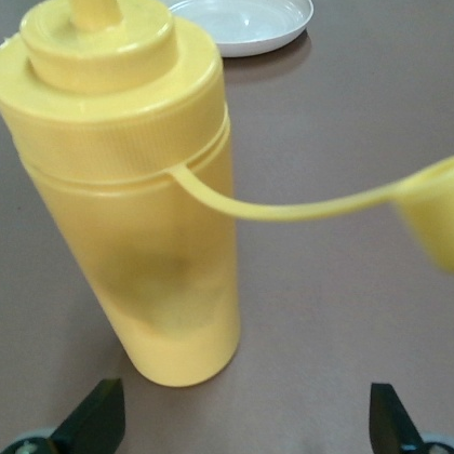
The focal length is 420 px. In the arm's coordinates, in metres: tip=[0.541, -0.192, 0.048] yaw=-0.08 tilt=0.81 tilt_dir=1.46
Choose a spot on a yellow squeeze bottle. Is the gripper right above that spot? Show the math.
Yellow squeeze bottle: pixel (106, 83)
Spot straight below the gripper: (253, 430)
Error right in the image ≈ -0.032 m
Error up in the image ≈ 0.034 m
Image right, in the arm's axes = (cos(yaw), sin(yaw)) = (cos(-0.08), sin(-0.08)) = (0.997, -0.080)
Image up, in the arm's axes = (-sin(yaw), cos(yaw)) = (0.080, 0.997)
Move = error right × image right + error up × image up = -0.032 × (0.997, -0.080) + 0.034 × (0.080, 0.997) = (-0.029, 0.036) m
Goal = tip + move = (0.541, -0.192) + (-0.029, 0.036) = (0.512, -0.156) m
Length of the move = √((-0.029)² + 0.036²) = 0.046 m
Lined up (within 0.02 m)? 0.046 ≥ 0.02, so no
